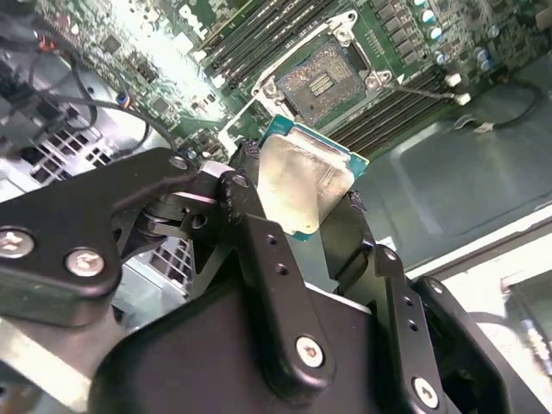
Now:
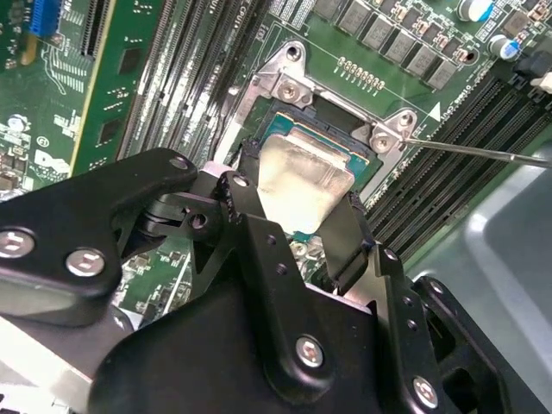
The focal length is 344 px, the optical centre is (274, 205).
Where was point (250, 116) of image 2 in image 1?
[315, 39]
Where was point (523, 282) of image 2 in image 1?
[412, 173]
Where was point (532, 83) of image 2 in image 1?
[445, 78]
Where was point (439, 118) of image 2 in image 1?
[400, 83]
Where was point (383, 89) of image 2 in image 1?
[382, 55]
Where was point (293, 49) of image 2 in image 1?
[351, 15]
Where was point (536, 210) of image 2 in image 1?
[427, 146]
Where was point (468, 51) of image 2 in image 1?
[424, 53]
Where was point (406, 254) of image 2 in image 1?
hidden
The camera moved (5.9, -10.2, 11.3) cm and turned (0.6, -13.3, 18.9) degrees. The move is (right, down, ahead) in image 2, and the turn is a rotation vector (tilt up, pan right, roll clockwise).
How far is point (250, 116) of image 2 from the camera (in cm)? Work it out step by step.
Match in image 1: (315, 39)
Lens distortion: small
Without the rotation = (315, 39) rotated by (-0.6, 13.3, -18.9) degrees = (339, 20)
Shift in y = 20 - 116 = -96 px
Pixels from centre = 20 - 205 = -185 px
Depth = (focal length * move down - pixels from centre * move ahead) / shift = (344 * (-10.2) - (-185) * 11.3) / (-96) = (-3508.8 - (-2090.5)) / (-96) = -1418.3 / (-96) = 14.8 cm
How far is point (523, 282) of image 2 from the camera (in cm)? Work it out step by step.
Match in image 1: (412, 173)
Lens distortion: small
Without the rotation = (412, 173) rotated by (-0.6, 13.3, -18.9) degrees = (494, 110)
Shift in y = 110 - 282 = -172 px
Pixels from centre = 110 - 205 = -95 px
Depth = (focal length * move down - pixels from centre * move ahead) / shift = (344 * (-10.2) - (-95) * 11.3) / (-172) = (-3508.8 - (-1073.5)) / (-172) = -2435.3 / (-172) = 14.2 cm
